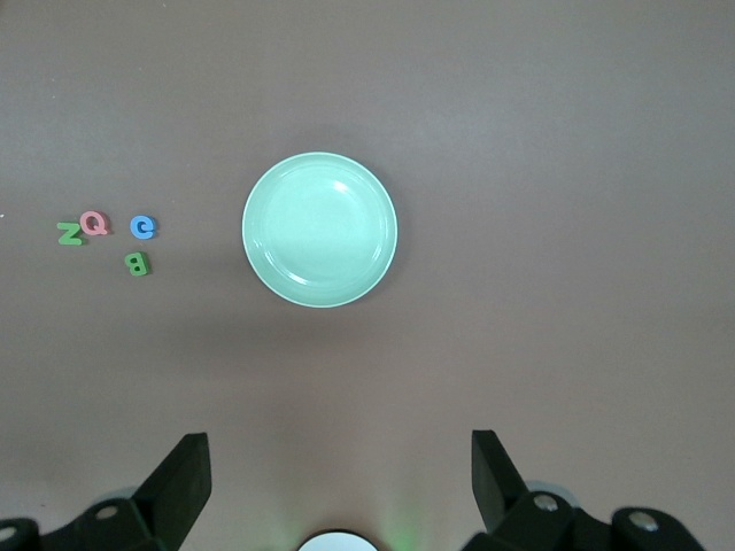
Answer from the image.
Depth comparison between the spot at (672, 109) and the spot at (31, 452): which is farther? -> the spot at (31, 452)
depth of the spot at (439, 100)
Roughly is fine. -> 56 centimeters
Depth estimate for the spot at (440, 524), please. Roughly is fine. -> 67 centimeters
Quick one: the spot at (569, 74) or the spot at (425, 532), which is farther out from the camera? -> the spot at (425, 532)
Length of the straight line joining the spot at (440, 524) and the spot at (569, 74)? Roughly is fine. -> 66 centimeters
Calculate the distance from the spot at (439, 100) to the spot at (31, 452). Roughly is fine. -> 78 centimeters
